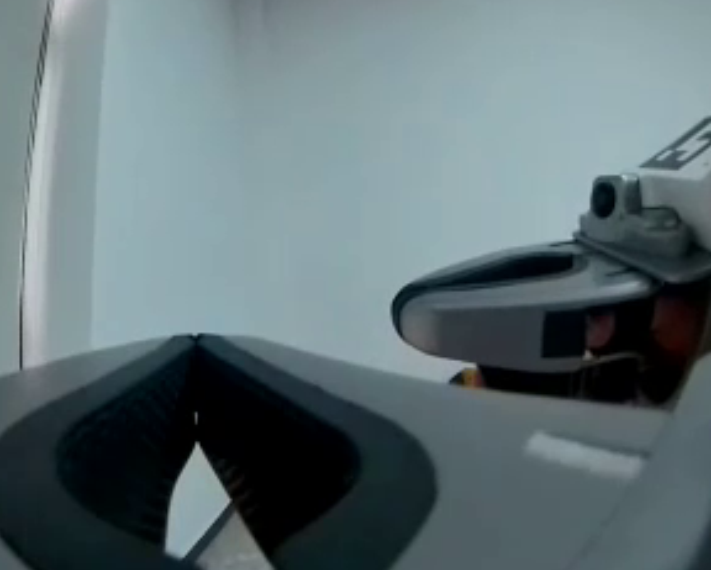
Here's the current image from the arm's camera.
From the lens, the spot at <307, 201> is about 5.2 ft away.
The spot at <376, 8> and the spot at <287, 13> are 1.4 ft apart.
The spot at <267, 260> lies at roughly 5.3 ft from the camera.
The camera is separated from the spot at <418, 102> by 5.0 ft.
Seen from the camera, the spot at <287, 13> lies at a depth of 4.8 ft.
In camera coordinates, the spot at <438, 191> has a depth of 5.1 ft.
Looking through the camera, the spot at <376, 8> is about 4.8 ft away.
